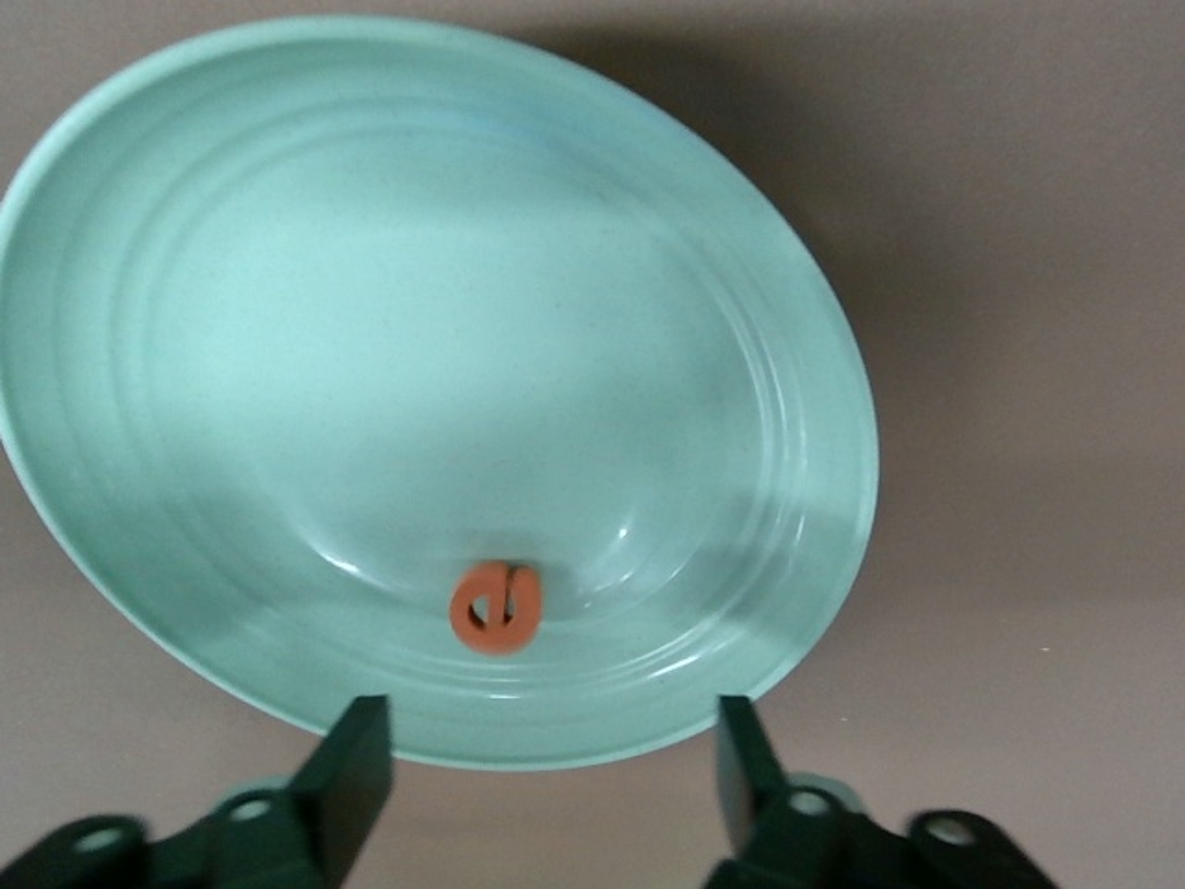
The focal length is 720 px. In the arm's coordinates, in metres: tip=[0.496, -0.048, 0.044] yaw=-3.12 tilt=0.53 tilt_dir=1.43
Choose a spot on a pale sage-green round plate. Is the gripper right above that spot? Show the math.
Pale sage-green round plate: at (380, 304)
Going straight down, the gripper lands at: (575, 580)
Gap right in the picture ≈ -0.041 m
Gap up in the picture ≈ 0.081 m
Picture right, in the arm's axes = (cos(yaw), sin(yaw)) = (cos(-3.12), sin(-3.12)) = (-1.000, -0.022)
Picture up, in the arm's axes = (-sin(yaw), cos(yaw)) = (0.022, -1.000)
Move = gap right × picture right + gap up × picture up = -0.041 × (-1.000, -0.022) + 0.081 × (0.022, -1.000) = (0.043, -0.080) m
Target = tip + move = (0.496, -0.048) + (0.043, -0.080) = (0.539, -0.128) m
Length of the move = √(0.043² + (-0.080)²) = 0.091 m
Lined up (within 0.02 m)? 0.091 ≥ 0.02, so no
